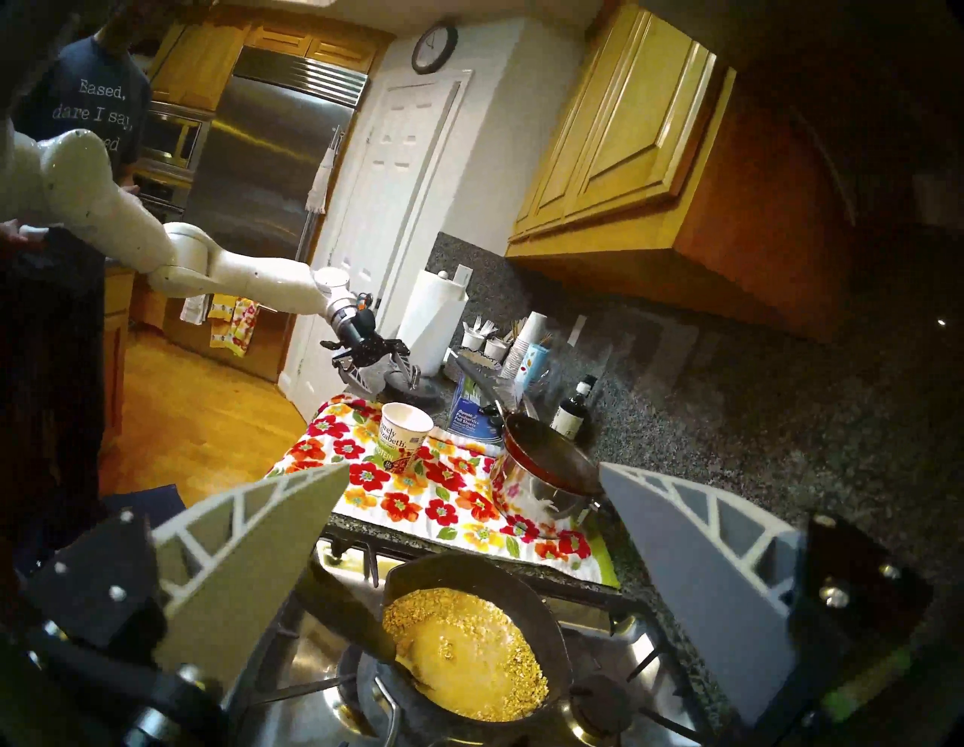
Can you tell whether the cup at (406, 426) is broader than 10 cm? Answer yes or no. No.
